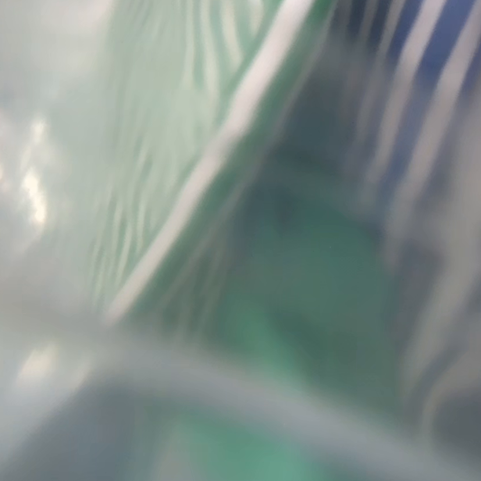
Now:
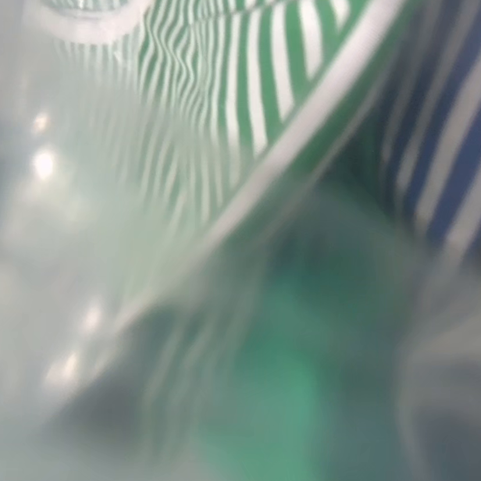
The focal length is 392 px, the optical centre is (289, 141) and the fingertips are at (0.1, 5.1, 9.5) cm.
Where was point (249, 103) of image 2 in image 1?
[205, 70]
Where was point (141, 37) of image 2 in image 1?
[111, 21]
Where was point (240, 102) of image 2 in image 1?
[198, 71]
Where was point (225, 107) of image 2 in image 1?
[186, 78]
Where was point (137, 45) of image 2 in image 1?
[108, 29]
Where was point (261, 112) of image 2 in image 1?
[215, 78]
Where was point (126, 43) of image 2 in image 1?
[98, 29]
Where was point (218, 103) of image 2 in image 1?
[180, 75]
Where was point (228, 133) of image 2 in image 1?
[189, 103]
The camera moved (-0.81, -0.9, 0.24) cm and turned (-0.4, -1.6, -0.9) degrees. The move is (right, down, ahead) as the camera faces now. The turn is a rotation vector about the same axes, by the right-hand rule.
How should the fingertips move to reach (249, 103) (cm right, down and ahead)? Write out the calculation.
Same point in image 1: (205, 70)
Lens distortion: small
Without the rotation = (205, 70) rotated by (0.4, 1.6, 0.9) degrees = (217, 66)
Shift in y = 66 - 103 = -37 px
Pixels from centre = 66 - 141 = -75 px
Depth = (focal length * move down - pixels from centre * move ahead) / shift = (392 * (-0.9) - (-75) * 0.24) / (-37) = (-352.8 - (-18)) / (-37) = -334.8 / (-37) = 9.0 cm
Right of the camera = (x - centre x) * depth / focal length = (249 - 289) * 9.0 / 392 = -0.9 cm
Down from the camera = (y - centre y) * depth / focal length = (103 - 141) * 9.0 / 392 = -0.9 cm
Offset = (right, down, depth) - fingertips = (-0.9, -0.9, 9.0) - (0.1, 5.1, 9.5) = (-1.0, -6.0, -0.5) cm
Is that point where the fingertips would close? no
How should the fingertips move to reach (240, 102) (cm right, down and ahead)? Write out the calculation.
Same point in image 1: (198, 71)
Lens distortion: small
Without the rotation = (198, 71) rotated by (0.4, 1.6, 0.9) degrees = (210, 67)
Shift in y = 67 - 102 = -35 px
Pixels from centre = 67 - 141 = -74 px
Depth = (focal length * move down - pixels from centre * move ahead) / shift = (392 * (-0.9) - (-74) * 0.24) / (-35) = (-352.8 - (-17.76)) / (-35) = -335.04 / (-35) = 9.6 cm
Right of the camera = (x - centre x) * depth / focal length = (240 - 289) * 9.6 / 392 = -1.2 cm
Down from the camera = (y - centre y) * depth / focal length = (102 - 141) * 9.6 / 392 = -1.0 cm
Offset = (right, down, depth) - fingertips = (-1.2, -1.0, 9.6) - (0.1, 5.1, 9.5) = (-1.3, -6.1, 0.1) cm
Is that point where the fingertips would close? no
